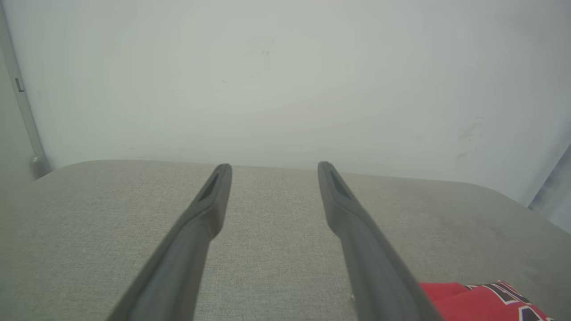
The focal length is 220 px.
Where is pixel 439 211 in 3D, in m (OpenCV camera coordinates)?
(0.304, 0.114, 0.425)

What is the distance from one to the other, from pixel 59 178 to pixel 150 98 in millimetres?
311

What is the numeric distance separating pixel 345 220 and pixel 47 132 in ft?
3.06

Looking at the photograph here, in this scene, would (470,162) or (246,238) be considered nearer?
(246,238)

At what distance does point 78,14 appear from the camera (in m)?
0.51

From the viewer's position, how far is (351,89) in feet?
2.15

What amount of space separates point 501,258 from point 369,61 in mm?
535

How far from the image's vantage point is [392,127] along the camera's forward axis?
72.4cm

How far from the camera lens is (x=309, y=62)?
61.3 cm

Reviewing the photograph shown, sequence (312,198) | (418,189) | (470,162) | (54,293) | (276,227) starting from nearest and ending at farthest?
(54,293) < (276,227) < (312,198) < (418,189) < (470,162)

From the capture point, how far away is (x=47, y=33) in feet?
1.71

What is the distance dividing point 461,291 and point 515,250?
19.9 cm

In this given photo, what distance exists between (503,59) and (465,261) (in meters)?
0.72

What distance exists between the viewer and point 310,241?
30.4 cm

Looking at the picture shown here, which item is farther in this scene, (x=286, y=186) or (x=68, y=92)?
(x=68, y=92)

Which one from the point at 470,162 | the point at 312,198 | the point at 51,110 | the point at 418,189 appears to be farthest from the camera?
the point at 470,162

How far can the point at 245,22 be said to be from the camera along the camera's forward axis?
1.832 ft

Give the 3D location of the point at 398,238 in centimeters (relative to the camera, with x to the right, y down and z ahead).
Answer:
(17.4, 13.2, 33.4)

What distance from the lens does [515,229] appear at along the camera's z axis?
0.40 m

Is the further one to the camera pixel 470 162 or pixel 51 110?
pixel 470 162

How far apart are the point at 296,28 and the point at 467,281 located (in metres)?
0.62

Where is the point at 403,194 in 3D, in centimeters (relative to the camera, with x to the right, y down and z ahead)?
(25.7, 9.0, 47.3)

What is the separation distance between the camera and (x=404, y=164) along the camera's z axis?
0.79 metres
